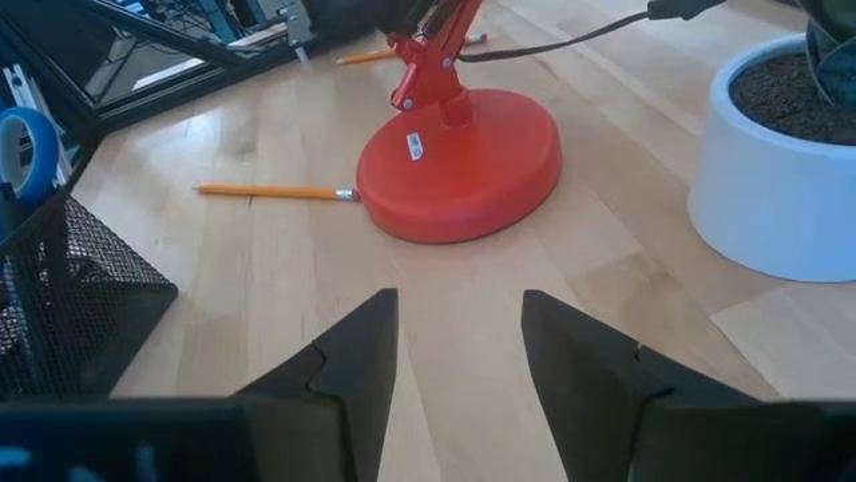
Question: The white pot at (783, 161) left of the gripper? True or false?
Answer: false

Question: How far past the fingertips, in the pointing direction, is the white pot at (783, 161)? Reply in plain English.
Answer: 7.4 cm more.

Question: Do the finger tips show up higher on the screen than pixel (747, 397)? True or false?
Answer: True.

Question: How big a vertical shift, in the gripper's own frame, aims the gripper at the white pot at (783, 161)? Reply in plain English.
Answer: Should be 2.6 cm up.

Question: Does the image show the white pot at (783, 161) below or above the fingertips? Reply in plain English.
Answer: The white pot at (783, 161) appears above the fingertips in the image.

